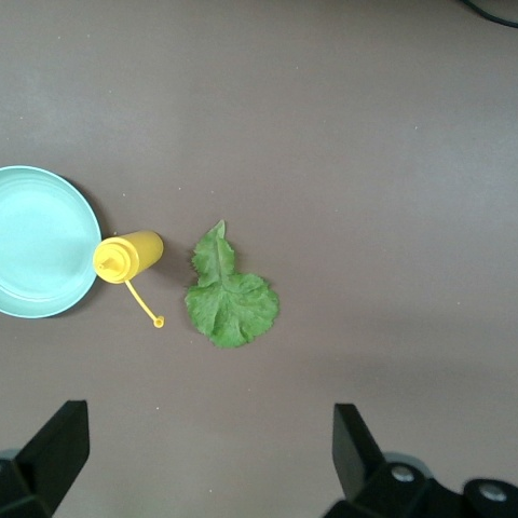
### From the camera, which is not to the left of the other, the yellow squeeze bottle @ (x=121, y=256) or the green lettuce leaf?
The green lettuce leaf.

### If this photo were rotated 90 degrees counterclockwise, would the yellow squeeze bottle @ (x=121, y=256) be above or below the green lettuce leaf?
Below.

